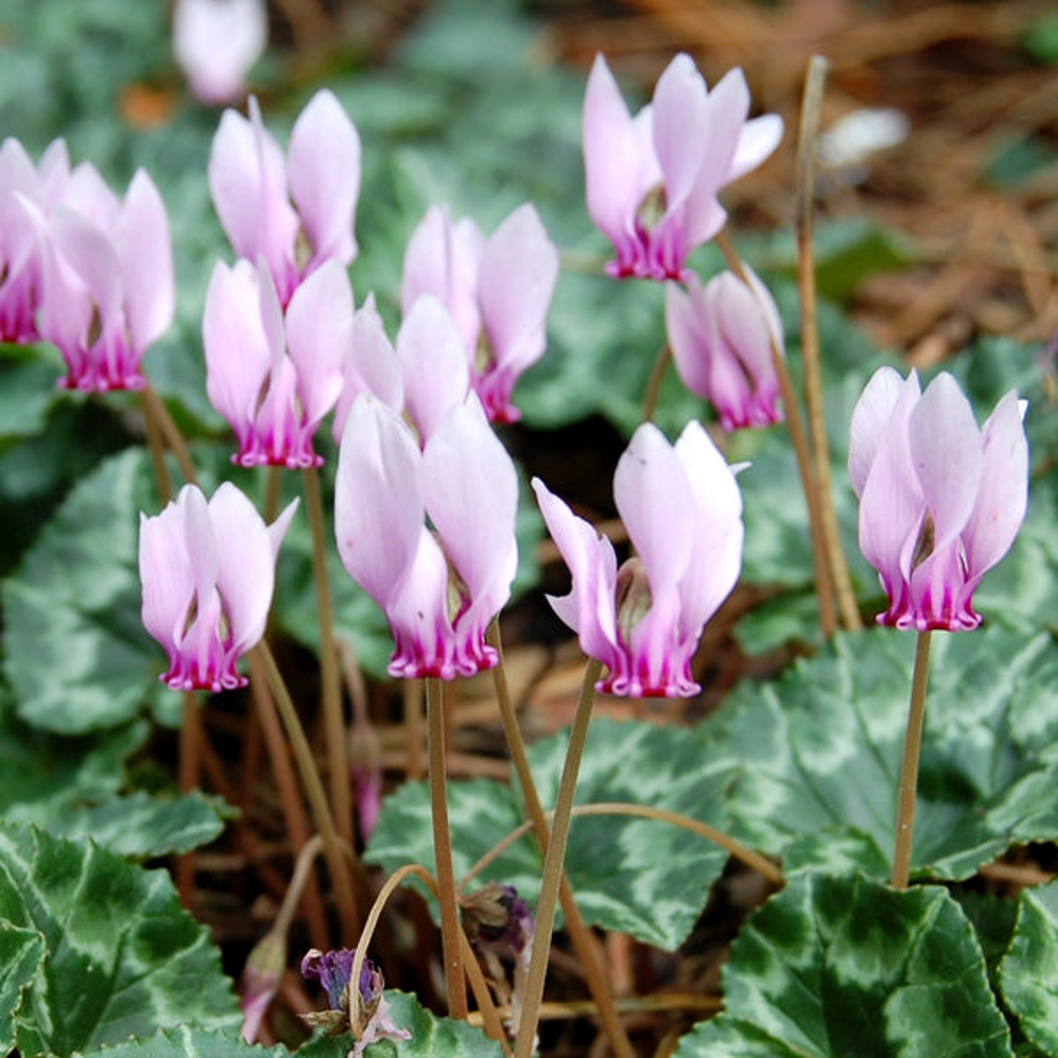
I'd like the real length of the pink cyclamen flower seen at <417, 556>, please.
Answer:
2.5 centimeters
Give your best guess for how wide the flower stem seen at <813, 335> is.
Answer:
0.2 centimeters
The pink cyclamen flower seen at <417, 556> less wide than 2.8 centimeters? Write 1 for yes and 0 for no.
Answer:
1
In the real world, how long is the swept-back petal seen at <378, 499>?
Answer:
1.9 centimeters
Hey, how wide's the swept-back petal seen at <378, 499>?
Answer:
0.8 centimeters
What's the depth of the silver-marked leaf seen at <598, 847> in this frame?
Answer:
30.3 centimeters
Check which of the pink cyclamen flower seen at <417, 556> and the variegated green leaf seen at <856, 977> is farther from the camera.
Answer:
the variegated green leaf
